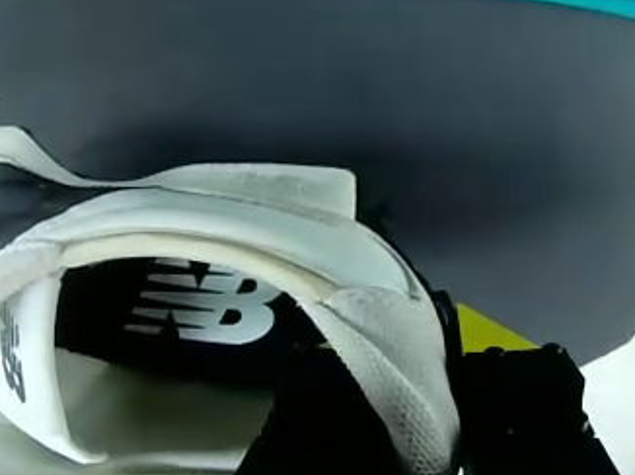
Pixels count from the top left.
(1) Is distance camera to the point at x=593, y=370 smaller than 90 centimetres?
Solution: Nope.
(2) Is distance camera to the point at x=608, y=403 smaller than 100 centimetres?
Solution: Nope.
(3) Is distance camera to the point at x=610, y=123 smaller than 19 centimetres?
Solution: Nope.
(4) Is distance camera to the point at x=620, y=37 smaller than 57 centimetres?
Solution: Yep.
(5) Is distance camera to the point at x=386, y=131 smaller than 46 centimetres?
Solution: Yep.
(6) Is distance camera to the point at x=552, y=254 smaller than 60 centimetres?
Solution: Yep.
